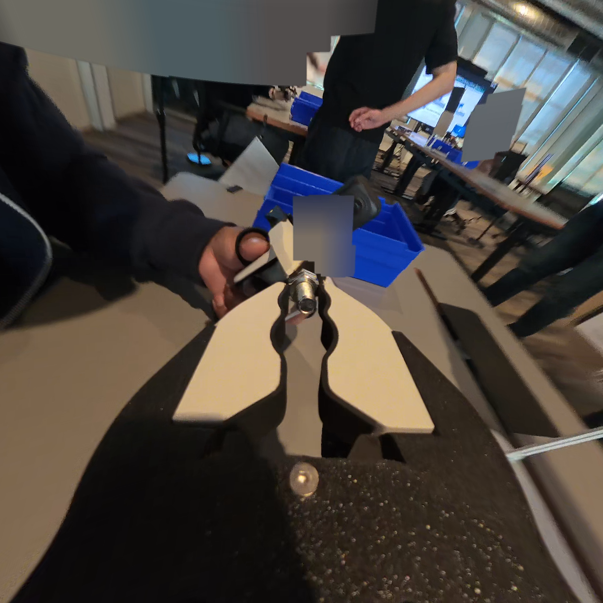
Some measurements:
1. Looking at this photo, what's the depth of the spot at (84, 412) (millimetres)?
214mm
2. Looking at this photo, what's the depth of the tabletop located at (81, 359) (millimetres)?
243mm
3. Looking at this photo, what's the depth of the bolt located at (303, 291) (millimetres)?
130mm
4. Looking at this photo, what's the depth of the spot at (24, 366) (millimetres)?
225mm
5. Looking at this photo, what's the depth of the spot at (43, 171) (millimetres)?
261mm
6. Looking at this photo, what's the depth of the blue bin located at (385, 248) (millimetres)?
430mm
